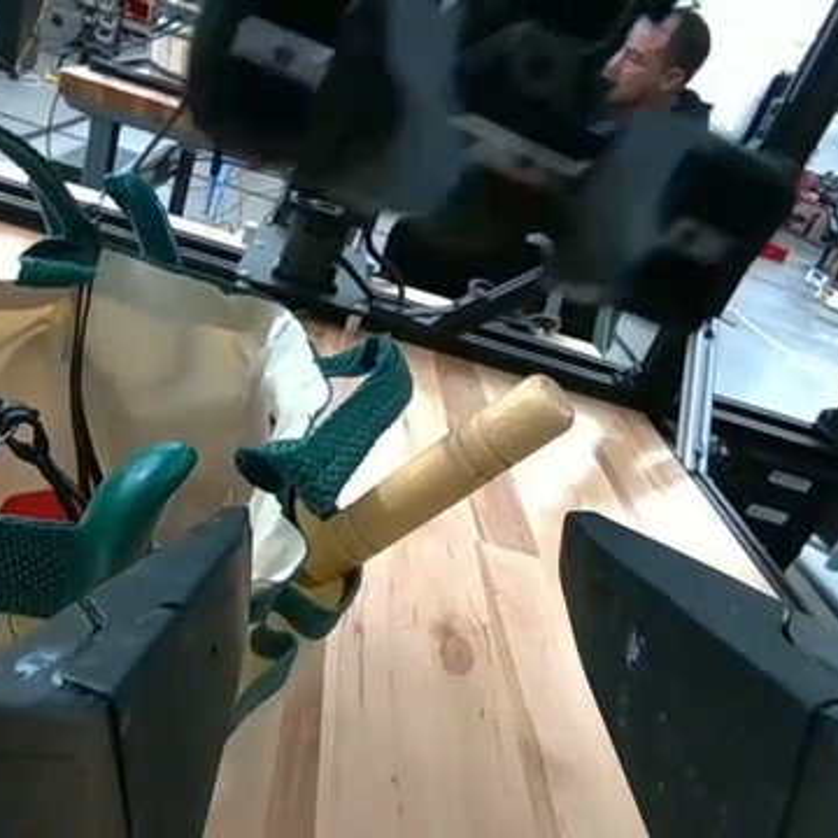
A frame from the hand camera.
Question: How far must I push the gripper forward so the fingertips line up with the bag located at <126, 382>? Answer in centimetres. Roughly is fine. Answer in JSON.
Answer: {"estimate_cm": 18}

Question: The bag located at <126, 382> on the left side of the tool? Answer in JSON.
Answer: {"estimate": true}

